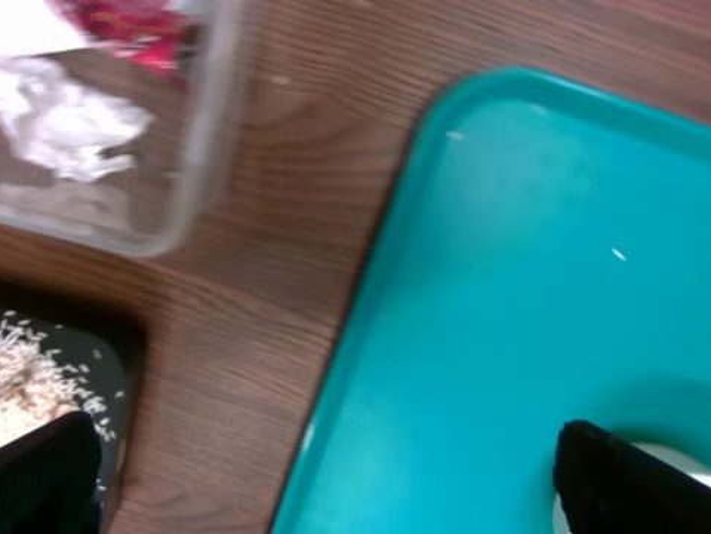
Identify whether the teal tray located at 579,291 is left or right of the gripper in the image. right
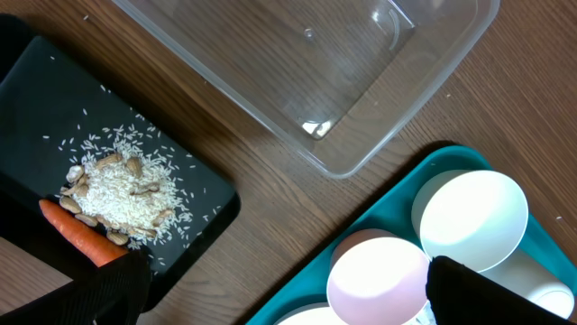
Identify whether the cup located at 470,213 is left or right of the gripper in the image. right
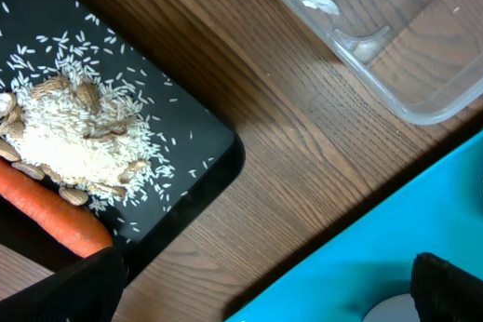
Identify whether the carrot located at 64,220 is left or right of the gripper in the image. left
